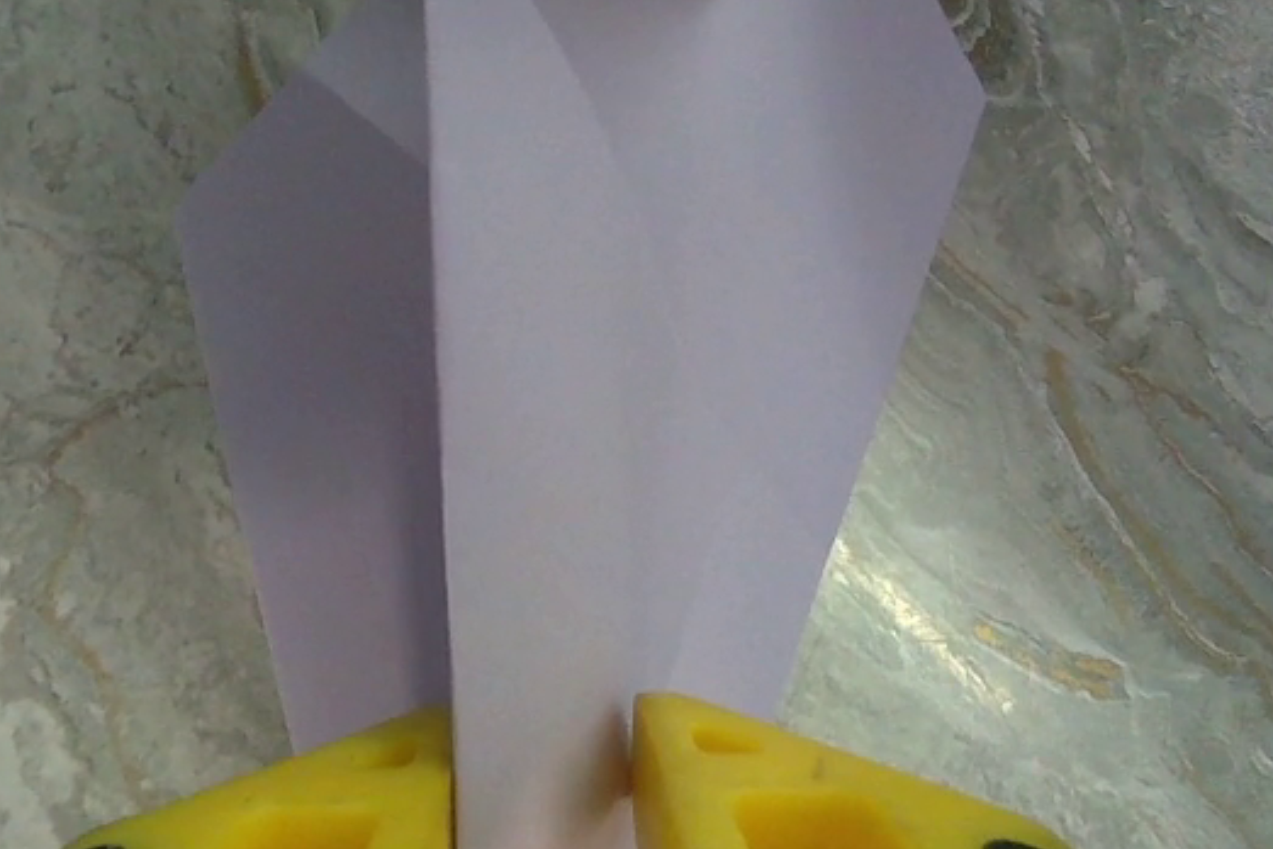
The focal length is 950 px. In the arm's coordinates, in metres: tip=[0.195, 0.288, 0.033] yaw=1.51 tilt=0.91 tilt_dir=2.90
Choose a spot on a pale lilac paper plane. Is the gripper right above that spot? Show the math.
Pale lilac paper plane: at (694, 169)
Spot straight below the gripper: (559, 747)
Error right in the image ≈ 0.013 m
Error up in the image ≈ 0.060 m
Image right, in the arm's axes = (cos(yaw), sin(yaw)) = (cos(1.51), sin(1.51)) = (0.061, 0.998)
Image up, in the arm's axes = (-sin(yaw), cos(yaw)) = (-0.998, 0.061)
Move = error right * image right + error up * image up = 0.013 * (0.061, 0.998) + 0.060 * (-0.998, 0.061) = (-0.059, 0.017) m
New position = tip + move = (0.195, 0.288) + (-0.059, 0.017) = (0.136, 0.305) m
Length of the move = sqrt((-0.059)^2 + 0.017^2) = 0.061 m
Lined up (within 0.02 m)? 0.061 >= 0.02, so no
